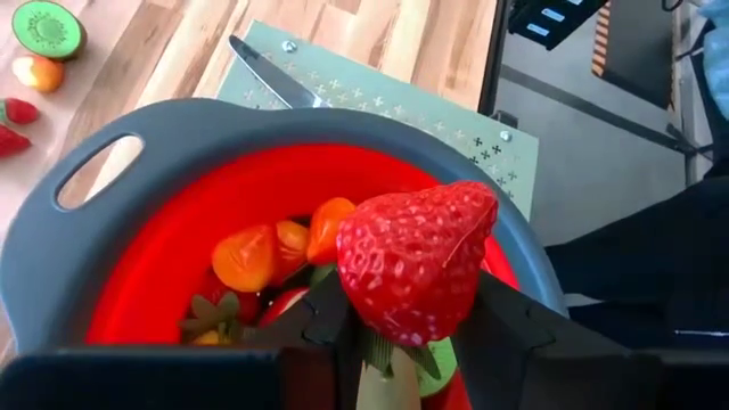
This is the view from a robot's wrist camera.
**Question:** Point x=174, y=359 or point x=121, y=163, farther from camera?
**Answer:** Point x=121, y=163

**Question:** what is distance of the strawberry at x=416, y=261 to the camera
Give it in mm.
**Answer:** 70 millimetres

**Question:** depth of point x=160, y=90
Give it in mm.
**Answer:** 374 millimetres

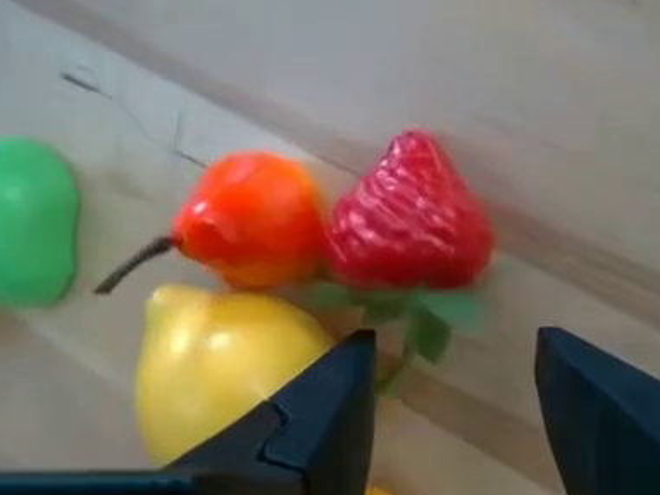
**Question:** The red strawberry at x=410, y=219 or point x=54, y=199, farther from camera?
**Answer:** Point x=54, y=199

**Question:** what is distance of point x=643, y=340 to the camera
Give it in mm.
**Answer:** 107 millimetres

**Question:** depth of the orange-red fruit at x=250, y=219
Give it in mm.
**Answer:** 117 millimetres

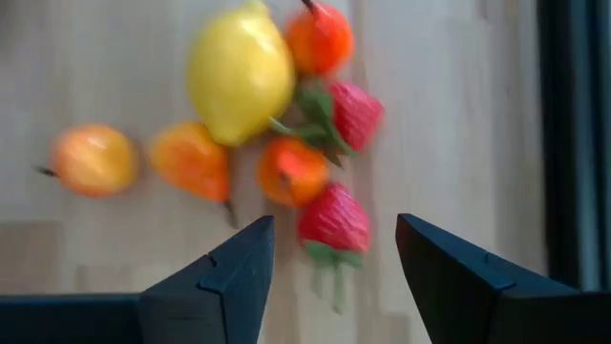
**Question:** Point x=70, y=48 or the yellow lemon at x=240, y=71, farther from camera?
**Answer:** Point x=70, y=48

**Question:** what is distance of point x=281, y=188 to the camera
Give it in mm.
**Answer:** 124 millimetres

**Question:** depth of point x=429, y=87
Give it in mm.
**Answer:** 154 millimetres

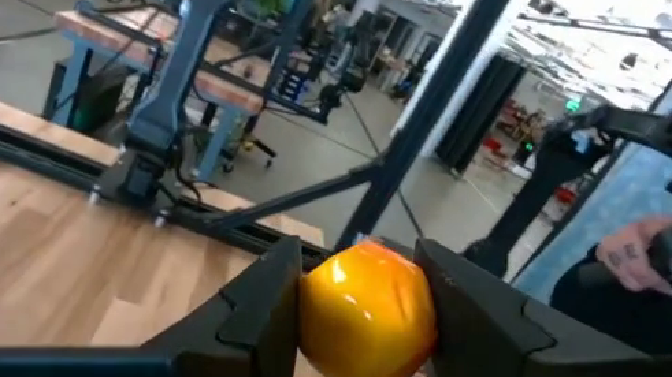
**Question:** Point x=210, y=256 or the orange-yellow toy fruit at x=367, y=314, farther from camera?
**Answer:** Point x=210, y=256

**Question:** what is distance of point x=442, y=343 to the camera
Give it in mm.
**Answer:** 88 millimetres

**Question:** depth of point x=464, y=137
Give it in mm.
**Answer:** 5520 millimetres

